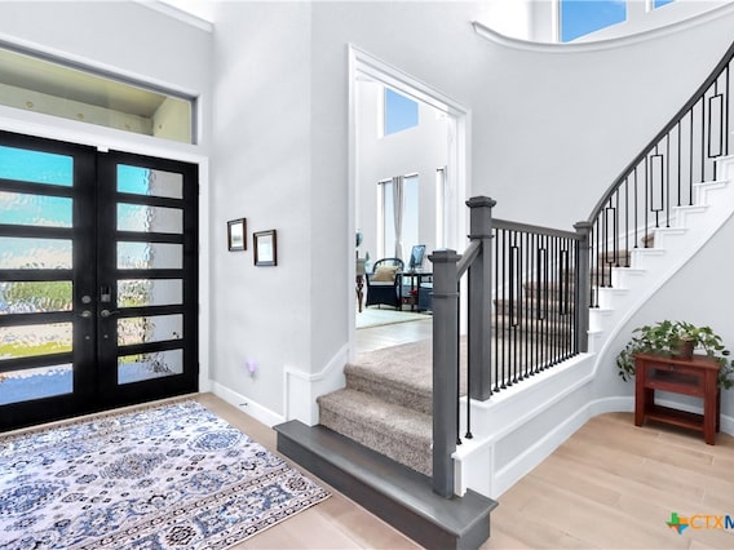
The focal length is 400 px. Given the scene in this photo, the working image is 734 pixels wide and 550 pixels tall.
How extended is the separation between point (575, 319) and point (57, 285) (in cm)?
429

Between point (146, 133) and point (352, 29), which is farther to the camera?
point (146, 133)

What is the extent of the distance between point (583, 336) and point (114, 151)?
4.34 metres

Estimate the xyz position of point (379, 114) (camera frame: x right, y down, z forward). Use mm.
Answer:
(280, -3780, 9395)

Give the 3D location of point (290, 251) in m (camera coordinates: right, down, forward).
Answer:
(-0.57, -0.18, 2.94)

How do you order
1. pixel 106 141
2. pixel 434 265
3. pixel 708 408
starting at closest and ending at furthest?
1. pixel 434 265
2. pixel 708 408
3. pixel 106 141

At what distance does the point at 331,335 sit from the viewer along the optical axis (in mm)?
2909

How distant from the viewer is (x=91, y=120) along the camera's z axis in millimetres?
3385

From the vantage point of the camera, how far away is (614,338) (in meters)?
3.50

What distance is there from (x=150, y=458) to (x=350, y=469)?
1385 mm

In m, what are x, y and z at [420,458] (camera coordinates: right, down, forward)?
(0.29, 1.01, 2.18)

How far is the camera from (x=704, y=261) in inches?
125

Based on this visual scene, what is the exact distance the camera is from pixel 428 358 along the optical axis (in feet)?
10.6

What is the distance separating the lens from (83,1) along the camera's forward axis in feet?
10.5

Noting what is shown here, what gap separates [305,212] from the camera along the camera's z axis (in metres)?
2.78

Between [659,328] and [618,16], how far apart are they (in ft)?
14.5

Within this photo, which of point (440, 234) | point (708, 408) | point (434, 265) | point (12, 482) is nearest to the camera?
point (434, 265)

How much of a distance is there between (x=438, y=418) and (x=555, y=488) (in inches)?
37.0

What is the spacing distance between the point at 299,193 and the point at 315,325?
37.4 inches

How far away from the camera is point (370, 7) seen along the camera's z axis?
3.09 m

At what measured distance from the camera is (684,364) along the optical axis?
2.91 meters

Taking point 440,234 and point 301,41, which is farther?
point 440,234

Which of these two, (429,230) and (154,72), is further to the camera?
(429,230)
